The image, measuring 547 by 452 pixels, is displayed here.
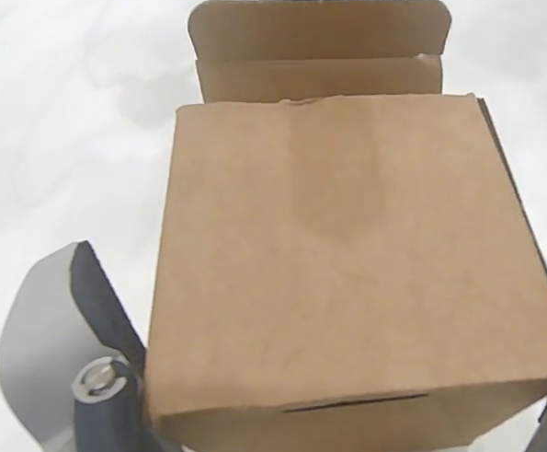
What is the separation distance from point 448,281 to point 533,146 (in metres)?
0.177

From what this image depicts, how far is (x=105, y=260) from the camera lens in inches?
7.81

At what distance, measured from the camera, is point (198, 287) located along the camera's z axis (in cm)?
9.0

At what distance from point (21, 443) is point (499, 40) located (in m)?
0.326

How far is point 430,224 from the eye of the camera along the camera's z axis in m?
0.090

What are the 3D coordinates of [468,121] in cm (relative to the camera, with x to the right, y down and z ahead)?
(5.0, -2.7, 10.9)

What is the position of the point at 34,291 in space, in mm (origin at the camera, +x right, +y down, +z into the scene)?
(-50, 14, 100)

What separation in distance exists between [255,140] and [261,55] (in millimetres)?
31

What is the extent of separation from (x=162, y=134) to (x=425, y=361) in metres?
0.202

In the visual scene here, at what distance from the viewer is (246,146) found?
0.361ft

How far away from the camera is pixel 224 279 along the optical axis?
0.295 ft

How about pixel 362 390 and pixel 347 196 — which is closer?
pixel 362 390

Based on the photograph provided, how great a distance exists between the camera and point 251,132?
0.370ft

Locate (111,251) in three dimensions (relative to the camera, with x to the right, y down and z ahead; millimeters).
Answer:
(-68, 11, 201)

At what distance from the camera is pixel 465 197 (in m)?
0.094

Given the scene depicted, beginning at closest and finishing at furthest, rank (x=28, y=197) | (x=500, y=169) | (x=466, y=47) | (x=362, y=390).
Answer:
(x=362, y=390) < (x=500, y=169) < (x=28, y=197) < (x=466, y=47)

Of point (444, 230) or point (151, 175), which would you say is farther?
point (151, 175)

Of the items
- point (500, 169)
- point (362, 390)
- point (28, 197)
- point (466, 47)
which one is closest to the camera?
point (362, 390)

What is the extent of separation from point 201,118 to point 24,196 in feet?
0.482

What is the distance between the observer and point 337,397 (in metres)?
0.071

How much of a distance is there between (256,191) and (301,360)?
41mm

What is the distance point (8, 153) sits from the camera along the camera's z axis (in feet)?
0.804
